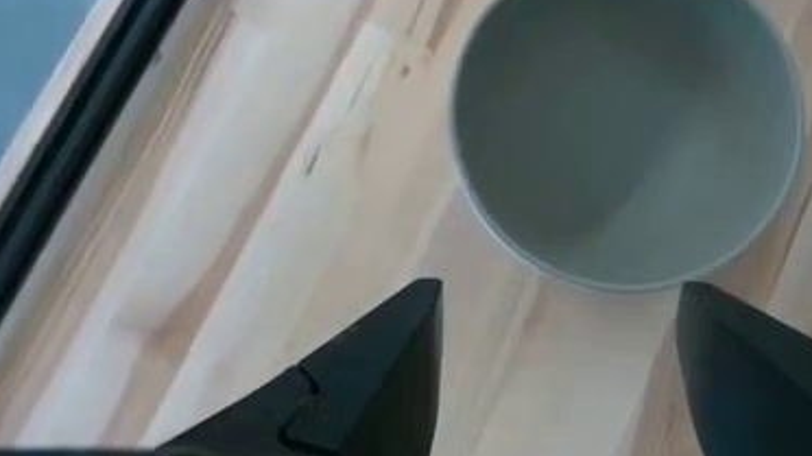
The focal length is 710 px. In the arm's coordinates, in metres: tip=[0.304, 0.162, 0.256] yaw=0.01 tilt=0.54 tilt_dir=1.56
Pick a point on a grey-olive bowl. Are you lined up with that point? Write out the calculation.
Grey-olive bowl: pixel (629, 116)
Spot straight below the gripper: (524, 326)
Error right in the picture ≈ 0.053 m
Error up in the picture ≈ 0.104 m
Picture right, in the arm's axes = (cos(yaw), sin(yaw)) = (cos(0.01), sin(0.01)) = (1.000, 0.010)
Picture up, in the arm's axes = (-sin(yaw), cos(yaw)) = (-0.010, 1.000)
Move = error right × picture right + error up × picture up = 0.053 × (1.000, 0.010) + 0.104 × (-0.010, 1.000) = (0.052, 0.105) m
Target = tip + move = (0.304, 0.162) + (0.052, 0.105) = (0.356, 0.267) m
Distance to move = √(0.052² + 0.105²) = 0.117 m
Lined up (within 0.02 m)? 0.117 ≥ 0.02, so no
